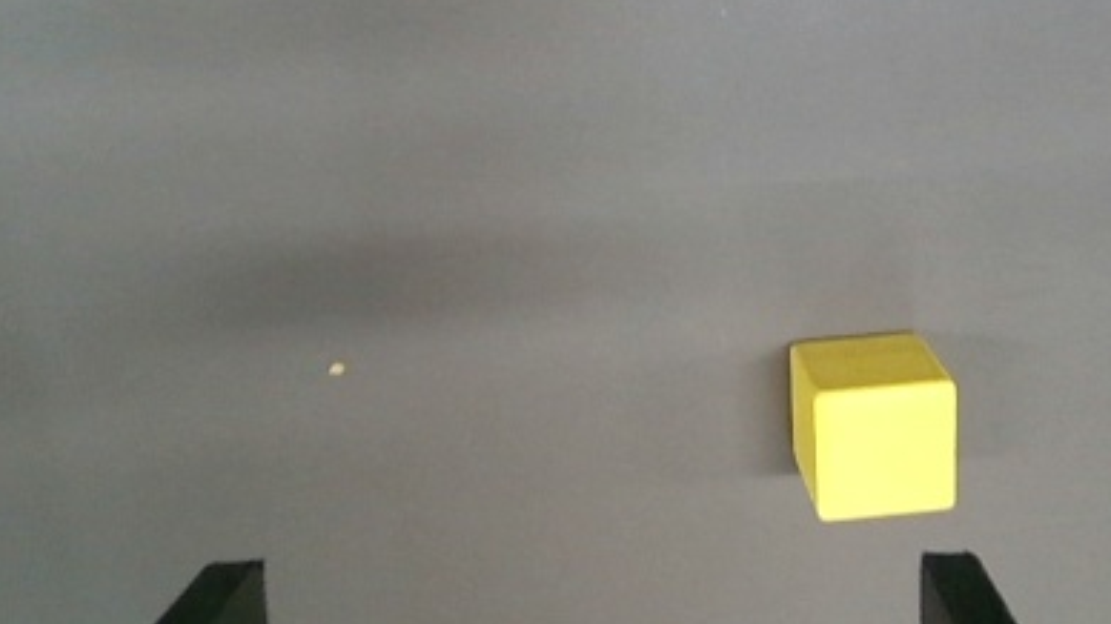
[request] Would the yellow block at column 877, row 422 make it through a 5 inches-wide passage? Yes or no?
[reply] Yes.
